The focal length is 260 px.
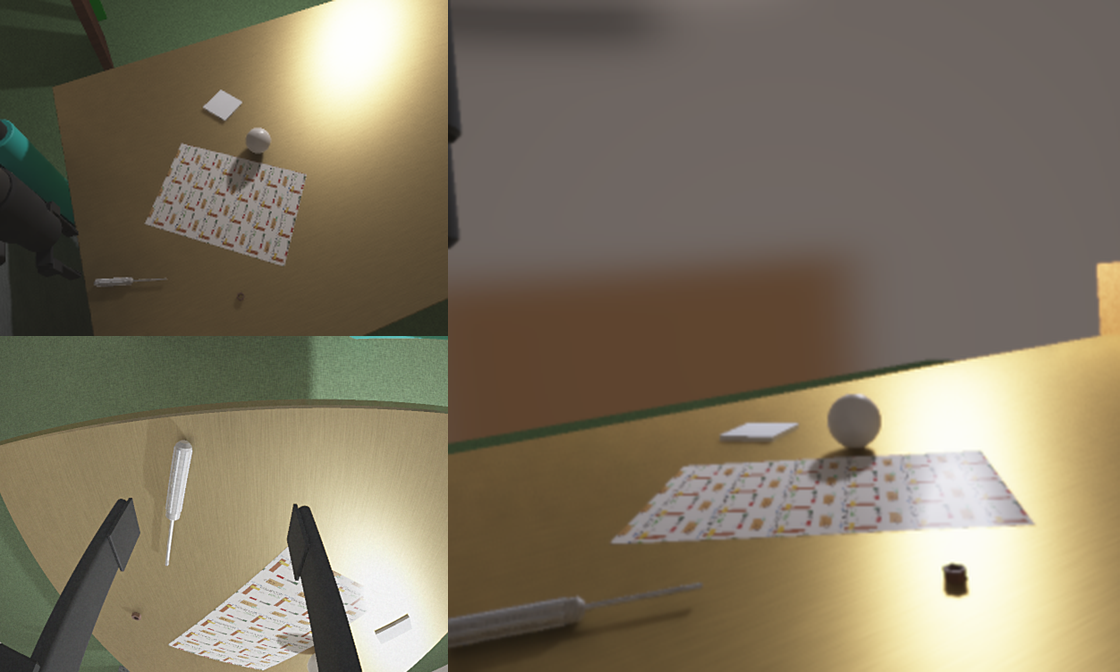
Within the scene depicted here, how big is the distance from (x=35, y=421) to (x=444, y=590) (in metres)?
1.37

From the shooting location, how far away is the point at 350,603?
31.4cm

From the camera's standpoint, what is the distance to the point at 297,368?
27.82 inches

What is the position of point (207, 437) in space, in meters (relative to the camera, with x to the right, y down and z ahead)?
(-0.013, -0.052, 0.194)

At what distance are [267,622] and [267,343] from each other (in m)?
0.74

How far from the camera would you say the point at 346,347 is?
2.127 feet

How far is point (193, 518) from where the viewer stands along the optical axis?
23.8 cm

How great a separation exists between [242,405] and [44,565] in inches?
13.44

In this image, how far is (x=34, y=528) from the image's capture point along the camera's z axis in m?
0.27

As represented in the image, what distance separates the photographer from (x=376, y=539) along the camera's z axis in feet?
0.81

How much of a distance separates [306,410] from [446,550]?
0.30 m

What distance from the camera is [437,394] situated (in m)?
0.69

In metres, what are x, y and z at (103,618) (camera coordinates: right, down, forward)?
(-0.199, 0.190, 0.364)

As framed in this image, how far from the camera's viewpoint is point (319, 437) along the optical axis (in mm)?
189

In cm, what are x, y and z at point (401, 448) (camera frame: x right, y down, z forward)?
(16.0, -4.7, 18.8)

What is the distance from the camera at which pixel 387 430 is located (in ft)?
0.59
